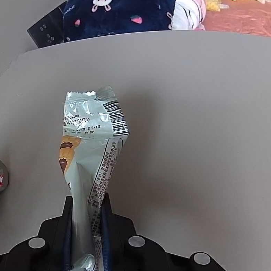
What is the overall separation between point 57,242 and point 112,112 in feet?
0.26

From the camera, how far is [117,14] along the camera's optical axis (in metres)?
0.39

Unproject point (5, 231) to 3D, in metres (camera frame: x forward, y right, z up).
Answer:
(0.143, -0.108, -0.083)

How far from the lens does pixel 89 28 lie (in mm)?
426

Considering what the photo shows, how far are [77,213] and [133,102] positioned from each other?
13.0 centimetres

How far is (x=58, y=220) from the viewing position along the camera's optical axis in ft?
0.28

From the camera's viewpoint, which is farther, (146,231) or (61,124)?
(61,124)

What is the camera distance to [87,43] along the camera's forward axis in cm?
32.2

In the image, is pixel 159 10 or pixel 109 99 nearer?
pixel 109 99

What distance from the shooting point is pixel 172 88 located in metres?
0.20

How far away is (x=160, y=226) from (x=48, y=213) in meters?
0.09

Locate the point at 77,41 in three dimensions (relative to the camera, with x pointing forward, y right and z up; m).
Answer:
(0.343, -0.097, 0.170)

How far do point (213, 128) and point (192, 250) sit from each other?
0.301 ft

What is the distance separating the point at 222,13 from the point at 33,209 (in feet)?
3.67

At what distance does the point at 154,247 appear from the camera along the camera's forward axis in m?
0.07

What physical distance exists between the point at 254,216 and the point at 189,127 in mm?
84

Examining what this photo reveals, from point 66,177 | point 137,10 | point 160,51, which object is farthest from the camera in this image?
point 137,10

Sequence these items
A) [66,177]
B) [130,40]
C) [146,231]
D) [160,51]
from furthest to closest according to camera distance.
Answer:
[130,40] > [160,51] > [146,231] > [66,177]

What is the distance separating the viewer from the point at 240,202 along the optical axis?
121mm

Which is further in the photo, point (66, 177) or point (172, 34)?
point (172, 34)

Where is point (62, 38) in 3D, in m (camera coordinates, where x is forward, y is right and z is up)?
(0.499, -0.180, 0.263)

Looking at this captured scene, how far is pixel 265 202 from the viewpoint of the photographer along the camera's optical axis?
11.6 centimetres

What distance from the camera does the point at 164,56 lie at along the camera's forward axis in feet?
0.78
